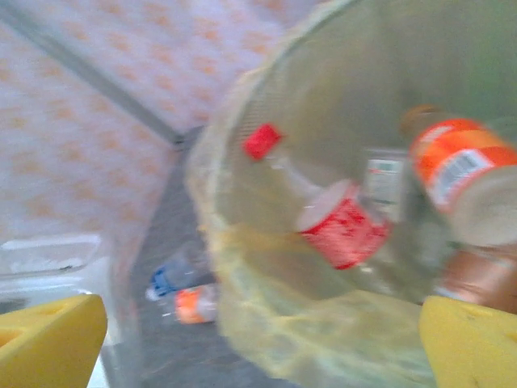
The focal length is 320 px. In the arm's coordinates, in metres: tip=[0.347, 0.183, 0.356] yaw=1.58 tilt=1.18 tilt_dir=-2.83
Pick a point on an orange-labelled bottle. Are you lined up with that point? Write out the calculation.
Orange-labelled bottle: pixel (460, 174)
Where the gripper would land if it went straight down: (338, 339)
Gap right in the image: about 0.067 m
Gap up in the image: about 0.092 m
Image right, in the arm's axes = (cos(yaw), sin(yaw)) = (cos(1.58), sin(1.58)) = (-0.009, 1.000)
Image up, in the arm's axes = (-sin(yaw), cos(yaw)) = (-1.000, -0.009)
Move = gap right * image right + gap up * image up = 0.067 * (-0.009, 1.000) + 0.092 * (-1.000, -0.009) = (-0.093, 0.066) m
New position = tip + move = (0.347, 0.183) + (-0.093, 0.066) = (0.254, 0.249) m
Length of the move = sqrt((-0.093)^2 + 0.066^2) = 0.114 m
Lined up (within 0.02 m)? 0.114 >= 0.02, so no
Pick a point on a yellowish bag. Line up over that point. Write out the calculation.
Yellowish bag: pixel (266, 323)
Where the gripper would land if it went straight down: (338, 339)
Gap right in the image: about -0.035 m
Gap up in the image: about 0.011 m
Image right, in the arm's axes = (cos(yaw), sin(yaw)) = (cos(1.58), sin(1.58)) = (-0.009, 1.000)
Image up, in the arm's axes = (-sin(yaw), cos(yaw)) = (-1.000, -0.009)
Move = gap right * image right + gap up * image up = -0.035 * (-0.009, 1.000) + 0.011 * (-1.000, -0.009) = (-0.011, -0.035) m
New position = tip + move = (0.347, 0.183) + (-0.011, -0.035) = (0.336, 0.148) m
Length of the move = sqrt((-0.011)^2 + (-0.035)^2) = 0.037 m
Already lined up (within 0.02 m)? 0.037 >= 0.02, so no
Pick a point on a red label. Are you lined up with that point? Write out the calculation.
Red label: pixel (339, 226)
Where the gripper would land if it went straight down: (338, 339)
Gap right in the image: about -0.018 m
Gap up in the image: about 0.091 m
Image right, in the arm's axes = (cos(yaw), sin(yaw)) = (cos(1.58), sin(1.58)) = (-0.009, 1.000)
Image up, in the arm's axes = (-sin(yaw), cos(yaw)) = (-1.000, -0.009)
Move = gap right * image right + gap up * image up = -0.018 * (-0.009, 1.000) + 0.091 * (-1.000, -0.009) = (-0.091, -0.019) m
New position = tip + move = (0.347, 0.183) + (-0.091, -0.019) = (0.256, 0.164) m
Length of the move = sqrt((-0.091)^2 + (-0.019)^2) = 0.093 m
Lined up (within 0.02 m)? 0.093 >= 0.02, so no
